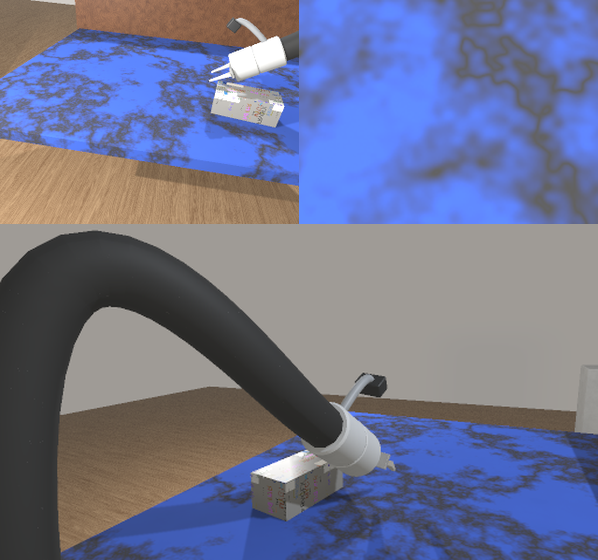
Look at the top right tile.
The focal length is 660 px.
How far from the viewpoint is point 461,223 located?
177 mm

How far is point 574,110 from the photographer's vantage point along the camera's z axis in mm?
191

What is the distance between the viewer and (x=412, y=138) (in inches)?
7.38

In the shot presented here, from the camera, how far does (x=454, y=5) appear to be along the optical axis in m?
0.207
